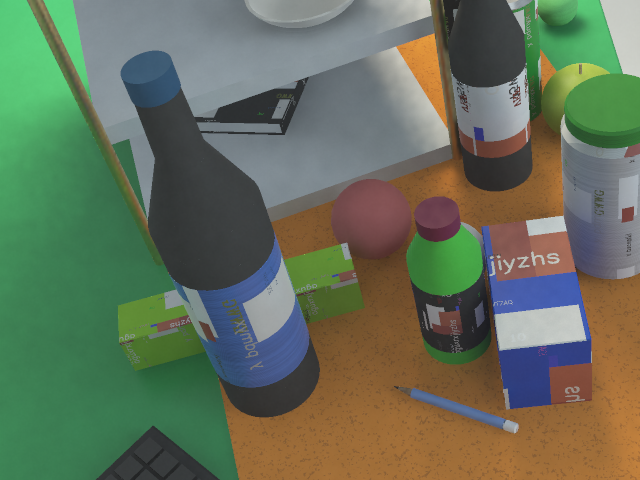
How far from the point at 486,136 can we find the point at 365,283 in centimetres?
15.7

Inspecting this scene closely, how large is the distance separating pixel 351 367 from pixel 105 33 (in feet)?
1.206

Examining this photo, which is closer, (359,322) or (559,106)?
(359,322)

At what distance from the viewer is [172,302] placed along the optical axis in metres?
0.783

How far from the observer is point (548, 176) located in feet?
2.784

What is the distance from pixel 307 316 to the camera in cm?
78.3

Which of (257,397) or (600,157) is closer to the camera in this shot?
(600,157)

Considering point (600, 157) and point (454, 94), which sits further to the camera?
point (454, 94)

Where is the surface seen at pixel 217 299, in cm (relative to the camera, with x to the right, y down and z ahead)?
(-6.7, 3.9, 63.6)

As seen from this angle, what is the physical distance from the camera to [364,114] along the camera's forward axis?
0.929 m

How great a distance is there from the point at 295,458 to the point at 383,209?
0.680 ft

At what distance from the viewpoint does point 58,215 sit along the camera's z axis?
0.948 meters

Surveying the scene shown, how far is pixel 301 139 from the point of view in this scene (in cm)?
92.3

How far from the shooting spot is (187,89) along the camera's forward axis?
777mm

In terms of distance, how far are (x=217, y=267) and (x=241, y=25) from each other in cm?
28.8

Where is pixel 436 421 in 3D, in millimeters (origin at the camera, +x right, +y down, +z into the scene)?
(84, 131, 704)

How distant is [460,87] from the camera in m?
0.782
